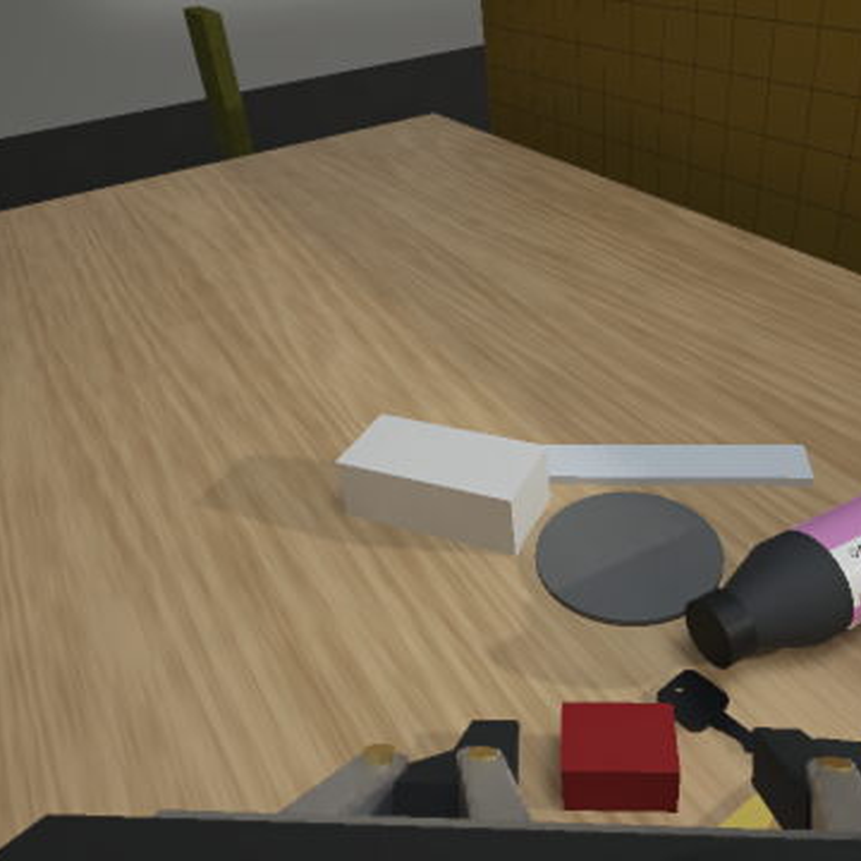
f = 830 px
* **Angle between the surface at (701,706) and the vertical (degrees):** 89
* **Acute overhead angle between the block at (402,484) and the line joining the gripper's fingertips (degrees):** 22
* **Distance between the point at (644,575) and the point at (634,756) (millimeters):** 114
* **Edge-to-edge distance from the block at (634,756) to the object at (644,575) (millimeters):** 60
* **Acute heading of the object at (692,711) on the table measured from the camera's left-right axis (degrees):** 54
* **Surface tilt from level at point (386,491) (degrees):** 90
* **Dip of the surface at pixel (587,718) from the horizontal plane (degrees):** 0
